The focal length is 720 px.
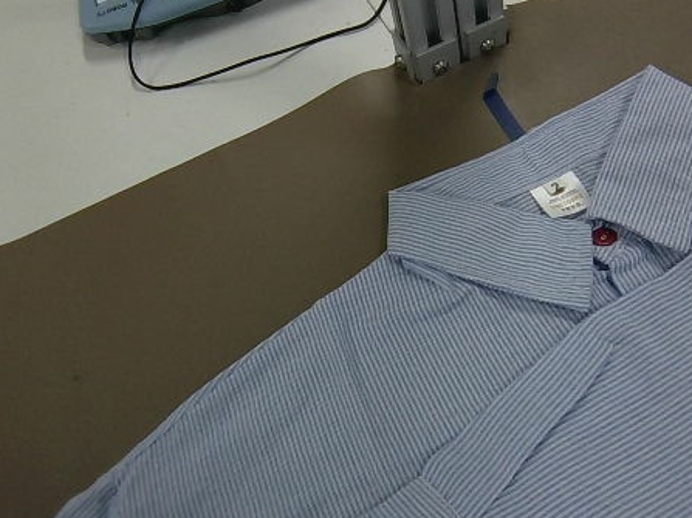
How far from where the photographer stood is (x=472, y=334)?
351 millimetres

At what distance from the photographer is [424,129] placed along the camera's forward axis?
0.428 m

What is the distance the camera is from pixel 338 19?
0.670 metres

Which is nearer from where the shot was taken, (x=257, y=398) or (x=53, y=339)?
(x=257, y=398)

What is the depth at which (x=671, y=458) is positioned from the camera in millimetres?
293

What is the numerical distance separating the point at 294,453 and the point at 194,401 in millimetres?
62

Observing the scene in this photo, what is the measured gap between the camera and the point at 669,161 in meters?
0.363

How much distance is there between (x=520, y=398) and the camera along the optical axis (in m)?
0.321

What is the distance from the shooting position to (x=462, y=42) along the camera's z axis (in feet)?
1.428

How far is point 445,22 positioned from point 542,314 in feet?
0.601

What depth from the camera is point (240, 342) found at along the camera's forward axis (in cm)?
37.9

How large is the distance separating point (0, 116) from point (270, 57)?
0.269m

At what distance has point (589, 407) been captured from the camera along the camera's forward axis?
31.5cm

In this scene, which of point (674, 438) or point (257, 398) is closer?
point (674, 438)

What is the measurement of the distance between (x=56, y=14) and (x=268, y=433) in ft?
2.023

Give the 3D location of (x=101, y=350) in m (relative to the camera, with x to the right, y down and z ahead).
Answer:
(-0.132, 0.050, 0.398)

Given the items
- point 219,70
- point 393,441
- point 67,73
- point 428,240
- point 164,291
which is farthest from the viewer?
point 67,73

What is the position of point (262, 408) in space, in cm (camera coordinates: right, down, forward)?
(-4.1, 7.4, 35.3)

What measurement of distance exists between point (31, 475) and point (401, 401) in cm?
19.0

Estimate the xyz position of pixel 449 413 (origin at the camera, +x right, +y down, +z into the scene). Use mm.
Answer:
(48, 72, 329)

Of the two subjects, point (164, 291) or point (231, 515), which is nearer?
point (231, 515)

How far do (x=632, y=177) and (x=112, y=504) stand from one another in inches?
12.07

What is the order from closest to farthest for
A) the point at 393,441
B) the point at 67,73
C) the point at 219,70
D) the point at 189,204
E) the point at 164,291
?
the point at 393,441, the point at 164,291, the point at 189,204, the point at 219,70, the point at 67,73
